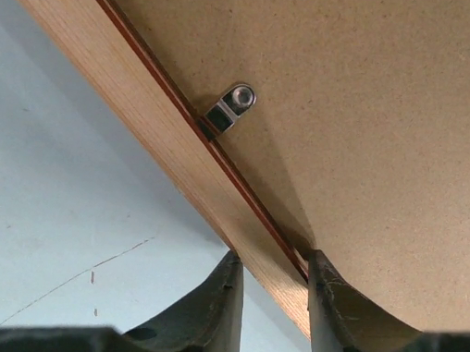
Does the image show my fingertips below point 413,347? no
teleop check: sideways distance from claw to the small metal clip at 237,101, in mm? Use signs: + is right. -11
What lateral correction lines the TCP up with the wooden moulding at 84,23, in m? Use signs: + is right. -0.046
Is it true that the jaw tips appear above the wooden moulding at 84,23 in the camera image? no
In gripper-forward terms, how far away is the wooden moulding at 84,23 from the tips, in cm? 1.3
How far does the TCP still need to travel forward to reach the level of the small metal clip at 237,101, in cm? 1.7
